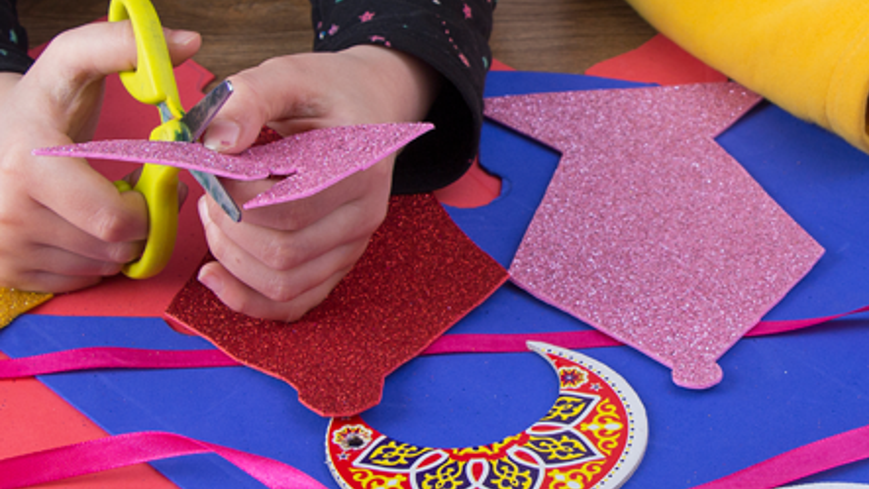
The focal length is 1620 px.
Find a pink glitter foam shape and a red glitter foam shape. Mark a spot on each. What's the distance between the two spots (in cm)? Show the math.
Pink glitter foam shape: pixel (273, 158), depth ~ 53.1 cm
Red glitter foam shape: pixel (359, 311), depth ~ 57.5 cm
Offset across the image ~ 5.6 cm
Depth offset = 57.5 - 53.1 = 4.4 cm
Distance = sqrt(offset across the image**2 + depth offset**2) = sqrt(5.6**2 + 4.4**2) = 7.1 cm
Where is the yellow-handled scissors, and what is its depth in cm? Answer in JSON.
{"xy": [167, 130], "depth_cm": 53.2}
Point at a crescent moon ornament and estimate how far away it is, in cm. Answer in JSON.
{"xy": [505, 464], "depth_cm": 51.0}
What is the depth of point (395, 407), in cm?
53.4
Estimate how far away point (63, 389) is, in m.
0.542
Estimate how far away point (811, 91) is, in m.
0.653
